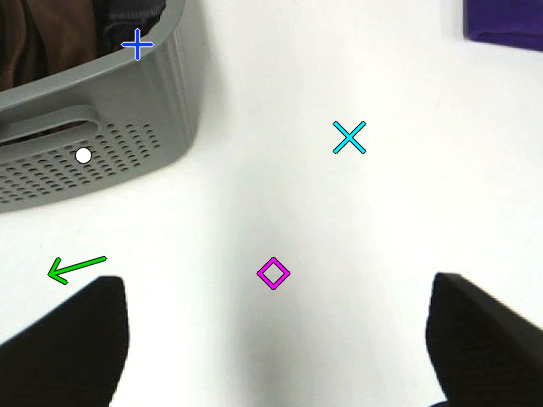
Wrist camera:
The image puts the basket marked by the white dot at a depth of 35.4 centimetres.
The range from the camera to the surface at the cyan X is 47.5 centimetres.
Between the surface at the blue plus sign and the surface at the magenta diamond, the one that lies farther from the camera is the surface at the magenta diamond.
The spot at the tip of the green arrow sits 42.8 centimetres from the camera.
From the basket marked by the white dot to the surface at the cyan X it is 24.7 centimetres.
